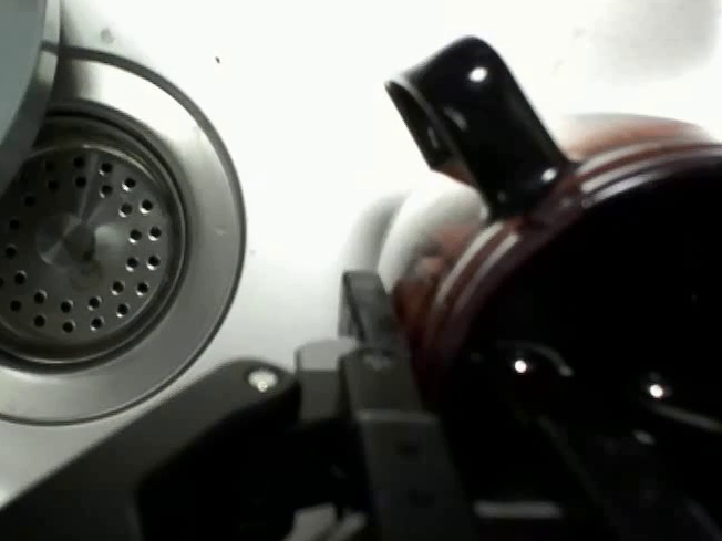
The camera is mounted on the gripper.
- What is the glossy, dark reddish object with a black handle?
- It is a dark red and black cooking pot or similar vessel.
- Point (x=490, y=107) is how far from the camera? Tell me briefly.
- I'd estimate 140 mm.
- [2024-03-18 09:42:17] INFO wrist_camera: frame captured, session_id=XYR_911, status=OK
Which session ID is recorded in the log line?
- The recorded session ID is XYR_911.
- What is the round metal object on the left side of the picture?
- It is a sink drain with a perforated strainer.
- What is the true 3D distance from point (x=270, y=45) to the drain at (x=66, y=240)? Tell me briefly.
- Around 93 mm.
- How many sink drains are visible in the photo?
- One drain
